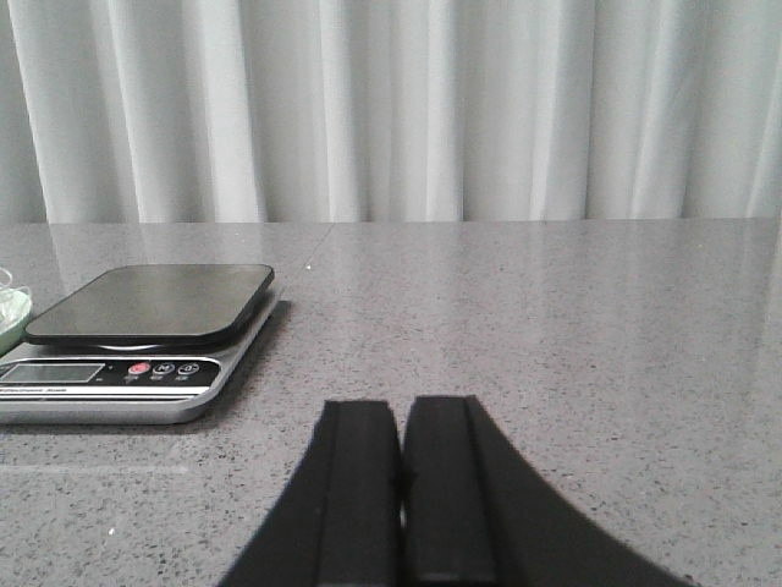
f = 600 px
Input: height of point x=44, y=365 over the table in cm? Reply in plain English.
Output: Measured up from the table, point x=44, y=365 is at 2.2 centimeters.
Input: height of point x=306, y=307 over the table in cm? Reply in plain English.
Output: Relative to the table, the height of point x=306, y=307 is 0.0 centimeters.
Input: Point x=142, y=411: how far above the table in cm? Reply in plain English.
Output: Relative to the table, the height of point x=142, y=411 is 1.6 centimeters.
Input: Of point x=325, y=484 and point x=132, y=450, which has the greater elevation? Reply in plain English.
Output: The one that's higher is point x=325, y=484.
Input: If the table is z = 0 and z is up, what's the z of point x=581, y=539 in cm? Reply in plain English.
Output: Point x=581, y=539 is 12.9 centimeters above the table.
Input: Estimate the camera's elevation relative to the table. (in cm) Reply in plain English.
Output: The camera is 17.9 centimeters above the table.
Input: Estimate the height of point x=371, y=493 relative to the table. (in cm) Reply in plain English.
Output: Point x=371, y=493 is 12.8 centimeters above the table.
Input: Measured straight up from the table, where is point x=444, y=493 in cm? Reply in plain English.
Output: Relative to the table, the height of point x=444, y=493 is 12.6 centimeters.
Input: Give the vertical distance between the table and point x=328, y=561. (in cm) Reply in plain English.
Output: Point x=328, y=561 is 12.9 centimeters above the table.
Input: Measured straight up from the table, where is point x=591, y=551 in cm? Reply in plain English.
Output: Relative to the table, the height of point x=591, y=551 is 13.0 centimeters.
